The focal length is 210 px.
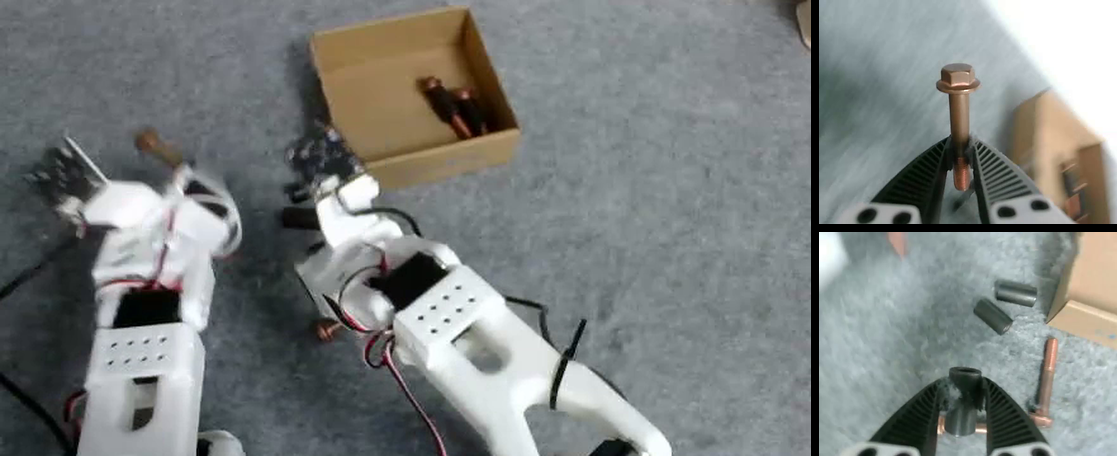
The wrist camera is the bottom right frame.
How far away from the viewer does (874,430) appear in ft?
0.605

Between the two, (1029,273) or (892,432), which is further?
(1029,273)

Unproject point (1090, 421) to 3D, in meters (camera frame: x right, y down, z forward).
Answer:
(0.098, 0.065, 0.176)

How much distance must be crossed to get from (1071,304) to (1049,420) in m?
0.091

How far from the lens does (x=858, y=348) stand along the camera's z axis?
202 mm

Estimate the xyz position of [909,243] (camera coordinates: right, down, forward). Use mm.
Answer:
(-66, -104, 218)

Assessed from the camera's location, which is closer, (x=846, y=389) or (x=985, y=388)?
(x=985, y=388)

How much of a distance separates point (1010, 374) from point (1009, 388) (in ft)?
0.040

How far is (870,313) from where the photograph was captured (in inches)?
8.16

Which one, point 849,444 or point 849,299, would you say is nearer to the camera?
point 849,444

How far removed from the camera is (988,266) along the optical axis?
208 millimetres

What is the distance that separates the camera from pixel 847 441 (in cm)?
18.3

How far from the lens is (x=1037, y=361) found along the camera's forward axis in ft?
0.618

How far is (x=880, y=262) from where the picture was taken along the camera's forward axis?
217 mm

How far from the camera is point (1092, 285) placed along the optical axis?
0.613 ft

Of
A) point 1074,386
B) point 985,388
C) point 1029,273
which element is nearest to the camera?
point 985,388

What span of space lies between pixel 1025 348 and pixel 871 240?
0.195m

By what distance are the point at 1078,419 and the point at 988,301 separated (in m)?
0.128

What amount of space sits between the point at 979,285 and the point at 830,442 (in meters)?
0.197

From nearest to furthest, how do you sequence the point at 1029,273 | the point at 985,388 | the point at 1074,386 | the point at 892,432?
1. the point at 892,432
2. the point at 985,388
3. the point at 1074,386
4. the point at 1029,273

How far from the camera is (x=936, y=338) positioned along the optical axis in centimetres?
19.8

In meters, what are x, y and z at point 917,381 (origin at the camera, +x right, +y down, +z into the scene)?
(-0.051, 0.034, 0.192)
